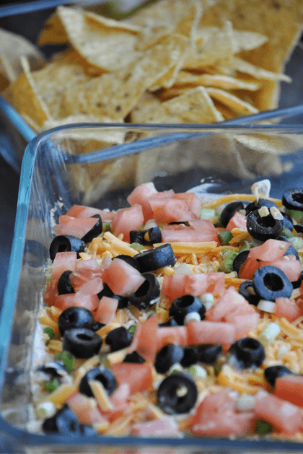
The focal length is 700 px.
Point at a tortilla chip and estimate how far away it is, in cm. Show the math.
Location: (123, 84)
Edges: (61, 115), (185, 46)
Apparent size = √((185 − 61)² + (115 − 46)²) = 142 px
True size ≈ 8.1 cm
Distance = focal length × true size / apparent size = 700 × 8.1 / 142 = 39.9 cm
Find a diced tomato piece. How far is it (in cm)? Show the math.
Location: (192, 284)
Edges: (161, 287), (224, 281)
Apparent size = √((224 − 161)² + (287 − 281)²) = 63 px
True size ≈ 2.4 cm
Distance = focal length × true size / apparent size = 700 × 2.4 / 63 = 26.7 cm
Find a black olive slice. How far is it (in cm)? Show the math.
Location: (66, 424)
Edges: (45, 419), (94, 429)
Apparent size = √((94 − 45)² + (429 − 419)²) = 50 px
True size ≈ 1.6 cm
Distance = focal length × true size / apparent size = 700 × 1.6 / 50 = 22.4 cm
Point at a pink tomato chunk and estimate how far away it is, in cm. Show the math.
Location: (122, 277)
Edges: (104, 269), (139, 286)
Apparent size = √((139 − 104)² + (286 − 269)²) = 39 px
True size ≈ 1.4 cm
Distance = focal length × true size / apparent size = 700 × 1.4 / 39 = 25.1 cm
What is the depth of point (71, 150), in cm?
32.2
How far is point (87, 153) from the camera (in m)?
0.33
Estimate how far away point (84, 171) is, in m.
0.33
